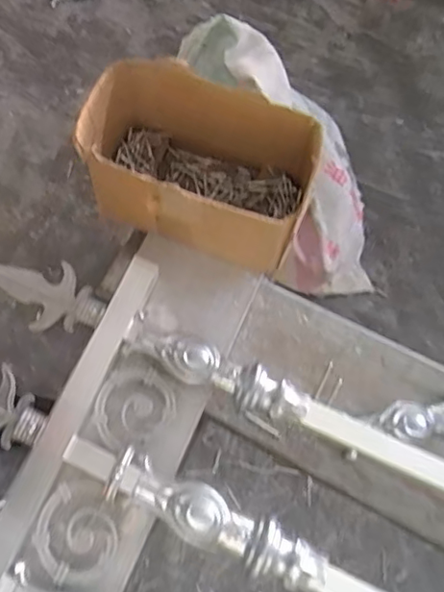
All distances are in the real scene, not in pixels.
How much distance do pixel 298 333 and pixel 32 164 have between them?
98.2 centimetres

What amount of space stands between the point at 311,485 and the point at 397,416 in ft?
2.029

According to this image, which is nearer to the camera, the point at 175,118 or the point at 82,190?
the point at 175,118

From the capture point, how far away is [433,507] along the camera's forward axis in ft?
2.279

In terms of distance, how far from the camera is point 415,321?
1369 millimetres

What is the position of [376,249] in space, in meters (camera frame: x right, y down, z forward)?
(0.371, -0.117, 1.464)

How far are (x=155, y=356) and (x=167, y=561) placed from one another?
71.8 centimetres

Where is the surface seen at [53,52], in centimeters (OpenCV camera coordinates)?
(-47.6, -68.8, 157.4)

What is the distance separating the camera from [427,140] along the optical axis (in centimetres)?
151.5

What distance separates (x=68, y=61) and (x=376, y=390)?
1.277 m

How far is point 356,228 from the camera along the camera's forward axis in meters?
1.308

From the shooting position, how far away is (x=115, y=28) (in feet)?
5.019

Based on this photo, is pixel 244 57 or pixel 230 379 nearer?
pixel 230 379

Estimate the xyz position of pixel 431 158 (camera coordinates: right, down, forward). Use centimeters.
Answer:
(52.9, -35.2, 151.1)

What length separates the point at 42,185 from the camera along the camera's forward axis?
143.7cm

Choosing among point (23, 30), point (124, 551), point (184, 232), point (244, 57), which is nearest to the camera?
point (124, 551)

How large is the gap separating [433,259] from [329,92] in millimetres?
505

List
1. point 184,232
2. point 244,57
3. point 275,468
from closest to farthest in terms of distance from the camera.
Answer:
point 184,232
point 244,57
point 275,468

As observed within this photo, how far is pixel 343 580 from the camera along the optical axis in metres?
0.590

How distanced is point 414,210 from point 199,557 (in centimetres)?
91.9

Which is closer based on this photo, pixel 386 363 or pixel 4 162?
pixel 386 363

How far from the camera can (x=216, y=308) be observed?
0.702 m

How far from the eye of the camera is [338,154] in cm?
126.2
